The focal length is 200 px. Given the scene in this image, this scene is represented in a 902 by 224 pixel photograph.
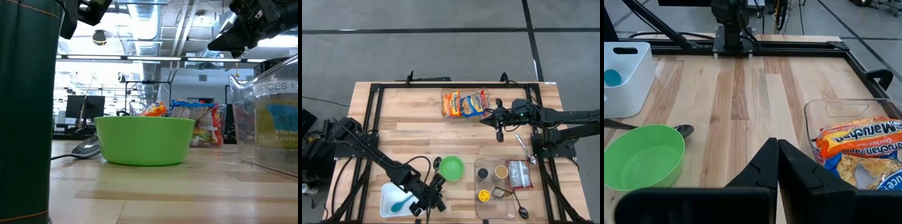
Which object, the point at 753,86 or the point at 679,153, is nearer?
the point at 679,153

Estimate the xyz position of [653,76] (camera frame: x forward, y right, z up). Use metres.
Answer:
(0.520, -0.254, 0.091)

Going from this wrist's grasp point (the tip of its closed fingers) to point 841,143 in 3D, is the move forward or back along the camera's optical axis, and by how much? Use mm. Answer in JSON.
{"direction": "forward", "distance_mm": 149}

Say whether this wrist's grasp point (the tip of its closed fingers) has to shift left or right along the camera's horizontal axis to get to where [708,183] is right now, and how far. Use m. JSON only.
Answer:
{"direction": "left", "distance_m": 0.085}

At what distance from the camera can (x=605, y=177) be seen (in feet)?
0.934

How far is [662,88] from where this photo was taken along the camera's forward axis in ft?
1.660

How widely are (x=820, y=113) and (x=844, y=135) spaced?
0.221 feet

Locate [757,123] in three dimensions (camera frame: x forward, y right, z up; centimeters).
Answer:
(42.4, 1.0, -2.4)

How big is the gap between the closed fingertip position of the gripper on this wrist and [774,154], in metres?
0.027

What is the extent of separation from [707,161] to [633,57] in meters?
0.361

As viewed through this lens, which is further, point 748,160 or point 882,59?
point 882,59

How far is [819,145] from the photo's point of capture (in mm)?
284

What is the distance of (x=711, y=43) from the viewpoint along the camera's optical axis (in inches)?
26.03

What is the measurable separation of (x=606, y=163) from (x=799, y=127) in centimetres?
33.8

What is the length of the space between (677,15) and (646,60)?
3160 mm

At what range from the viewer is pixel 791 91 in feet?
1.682

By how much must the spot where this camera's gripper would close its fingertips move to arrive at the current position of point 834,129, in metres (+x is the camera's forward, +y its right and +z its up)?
(0.190, 0.109, -0.007)

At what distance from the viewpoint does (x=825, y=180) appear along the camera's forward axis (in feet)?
0.203

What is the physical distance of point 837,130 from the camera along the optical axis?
0.951 ft

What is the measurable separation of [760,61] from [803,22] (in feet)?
10.447

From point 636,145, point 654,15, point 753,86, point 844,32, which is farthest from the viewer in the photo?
point 844,32

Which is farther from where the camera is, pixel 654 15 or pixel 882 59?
pixel 882 59

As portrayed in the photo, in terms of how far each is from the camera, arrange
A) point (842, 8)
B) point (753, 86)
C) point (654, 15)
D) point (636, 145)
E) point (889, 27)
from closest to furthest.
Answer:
point (636, 145) < point (753, 86) < point (654, 15) < point (889, 27) < point (842, 8)

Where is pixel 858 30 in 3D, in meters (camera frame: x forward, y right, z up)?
(3.153, 1.686, 1.297)

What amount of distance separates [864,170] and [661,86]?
0.476 metres

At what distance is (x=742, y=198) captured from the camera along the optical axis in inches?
1.37

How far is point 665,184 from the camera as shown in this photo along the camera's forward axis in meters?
0.300
